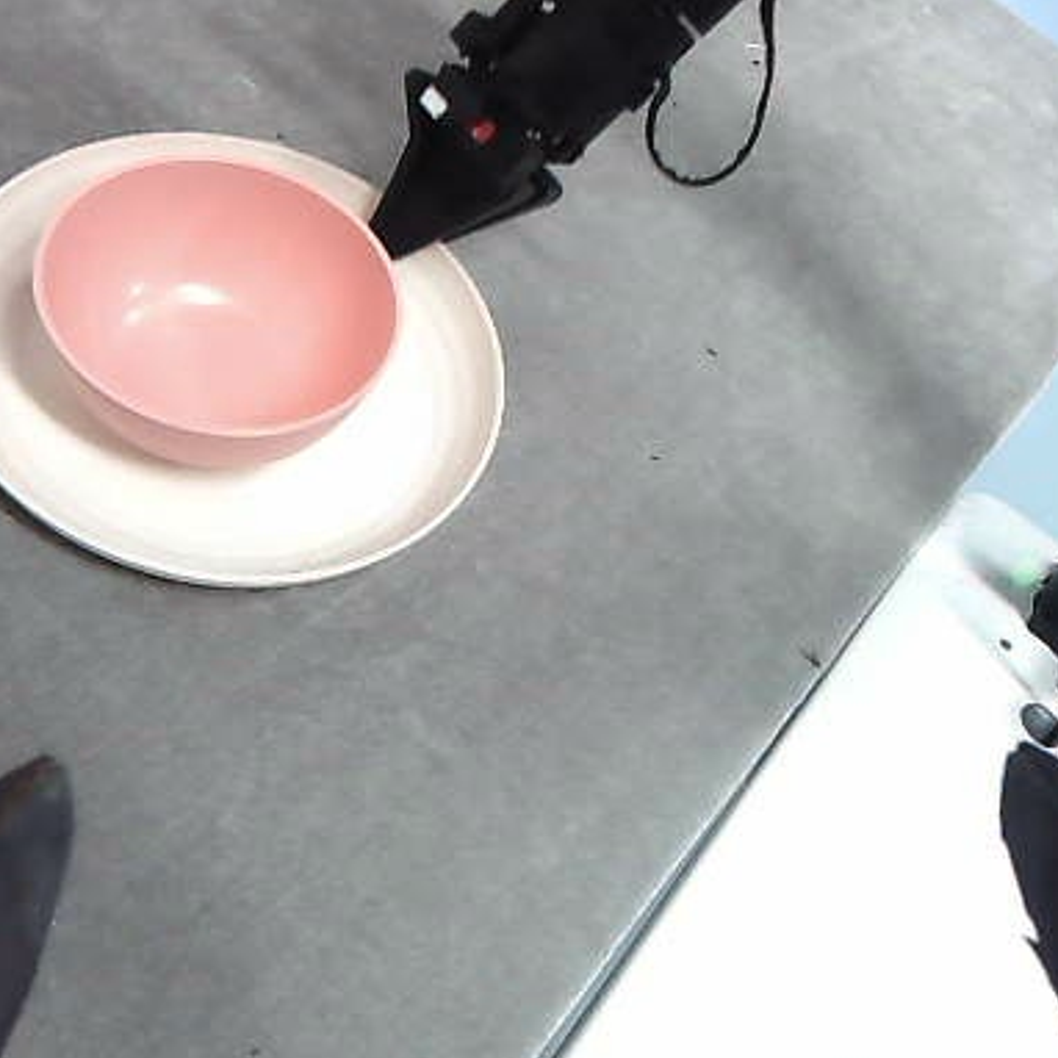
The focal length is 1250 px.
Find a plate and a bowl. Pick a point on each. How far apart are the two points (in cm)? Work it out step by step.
Plate: at (330, 497), depth ≈ 45.5 cm
Bowl: at (220, 314), depth ≈ 48.2 cm
Difference in the image plane ≈ 8.4 cm
Depth difference = 48.2 - 45.5 = 2.7 cm
Straight-line distance = √(difference in the image plane² + depth difference²) = √(8.4² + 2.7²) = 8.8 cm
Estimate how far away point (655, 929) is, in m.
0.411
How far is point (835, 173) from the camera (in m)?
0.718
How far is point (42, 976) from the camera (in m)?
0.340
